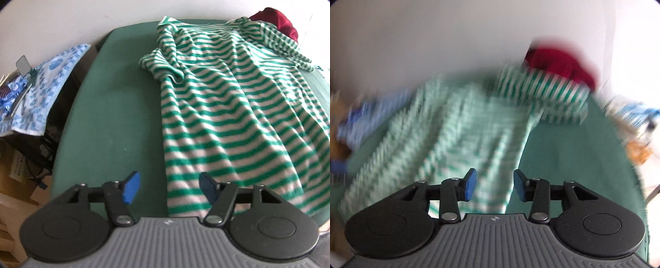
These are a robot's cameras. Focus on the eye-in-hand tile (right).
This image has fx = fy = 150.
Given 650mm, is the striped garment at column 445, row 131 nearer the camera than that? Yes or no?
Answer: Yes
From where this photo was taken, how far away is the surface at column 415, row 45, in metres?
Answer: 0.60m
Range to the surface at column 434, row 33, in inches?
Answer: 22in
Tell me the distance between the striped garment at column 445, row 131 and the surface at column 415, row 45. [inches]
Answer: 23in
